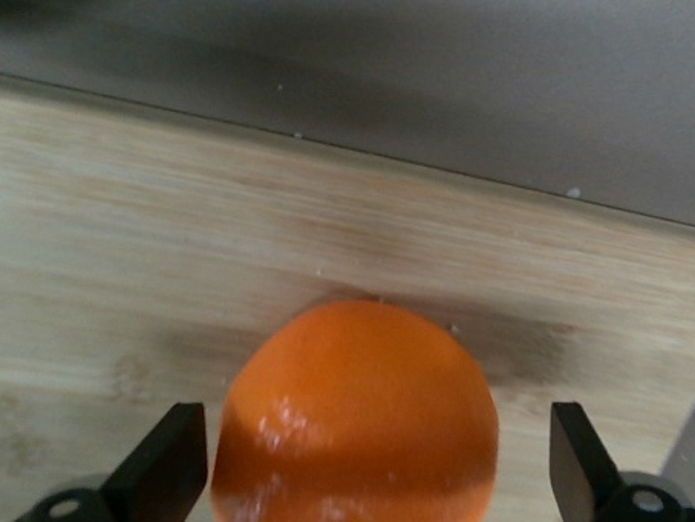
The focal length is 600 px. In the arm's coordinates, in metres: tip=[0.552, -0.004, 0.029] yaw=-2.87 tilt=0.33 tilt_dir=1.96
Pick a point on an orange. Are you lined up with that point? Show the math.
Orange: at (358, 438)
Where the gripper would land: (380, 340)
Gap right in the picture ≈ -0.003 m
Gap up in the picture ≈ 0.025 m, after correcting for the viewing angle (in raw pixels, the point is below the landing spot)
Picture right, in the arm's axes = (cos(yaw), sin(yaw)) = (cos(-2.87), sin(-2.87)) = (-0.963, -0.268)
Picture up, in the arm's axes = (-sin(yaw), cos(yaw)) = (0.268, -0.963)
Move = gap right × picture right + gap up × picture up = -0.003 × (-0.963, -0.268) + 0.025 × (0.268, -0.963) = (0.010, -0.023) m
Goal = tip + move = (0.552, -0.004) + (0.010, -0.023) = (0.562, -0.027) m
Distance to move = √(0.010² + (-0.023)²) = 0.025 m
Lined up (within 0.02 m)? 0.025 ≥ 0.02, so no
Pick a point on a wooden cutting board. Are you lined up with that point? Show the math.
Wooden cutting board: at (127, 247)
Where the gripper would land: (380, 340)
Gap right in the picture ≈ -0.069 m
Gap up in the picture ≈ 0.044 m
Picture right, in the arm's axes = (cos(yaw), sin(yaw)) = (cos(-2.87), sin(-2.87)) = (-0.963, -0.268)
Picture up, in the arm's axes = (-sin(yaw), cos(yaw)) = (0.268, -0.963)
Move = gap right × picture right + gap up × picture up = -0.069 × (-0.963, -0.268) + 0.044 × (0.268, -0.963) = (0.078, -0.024) m
Goal = tip + move = (0.552, -0.004) + (0.078, -0.024) = (0.630, -0.028) m
Distance to move = √(0.078² + (-0.024)²) = 0.082 m
Lined up (within 0.02 m)? 0.082 ≥ 0.02, so no
